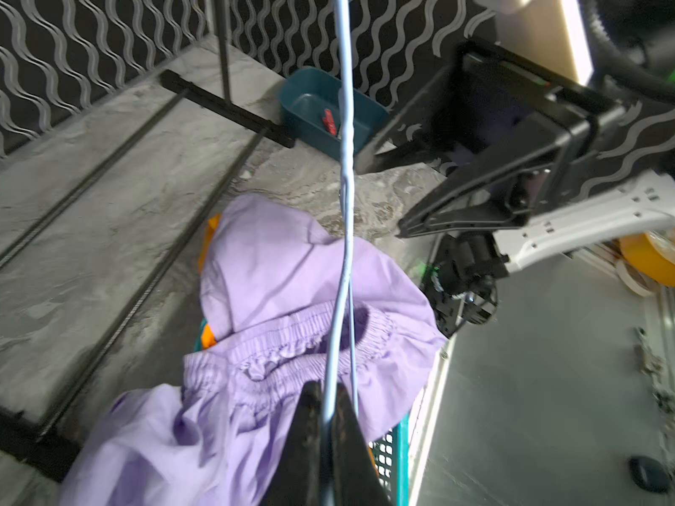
What's the depth to pixel column 29, row 461?
A) 18.9 inches
B) 12.5 inches
B) 12.5 inches
Distance between pixel column 312, row 117 and pixel column 29, row 461 please
A) 27.0 inches
B) 16.2 inches
A) 27.0 inches
Give the depth of pixel column 632, row 269 relative to the camera.
A) 28.6 inches
B) 196.7 inches
C) 103.5 inches
D) 54.5 inches
A) 28.6 inches
Tell me if pixel column 154, row 349 is farther away than pixel column 192, row 104.
A) No
B) Yes
A) No
Does the camera see pixel column 90, row 165 at a greater distance than pixel column 312, row 117?
A) No
B) Yes
A) No
Give the depth of pixel column 267, row 132 relative to the camera.
A) 36.7 inches
B) 23.4 inches
B) 23.4 inches
